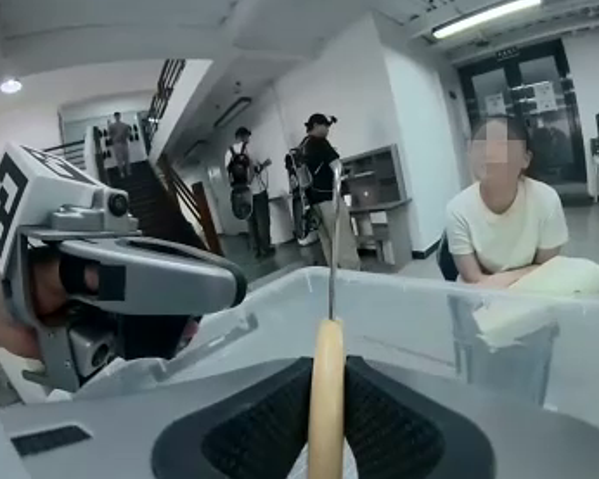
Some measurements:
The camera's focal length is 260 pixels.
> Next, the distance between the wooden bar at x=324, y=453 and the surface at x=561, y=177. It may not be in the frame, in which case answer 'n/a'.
4.53m
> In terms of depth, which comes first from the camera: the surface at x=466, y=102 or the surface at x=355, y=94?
the surface at x=355, y=94
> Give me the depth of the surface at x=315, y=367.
0.10m
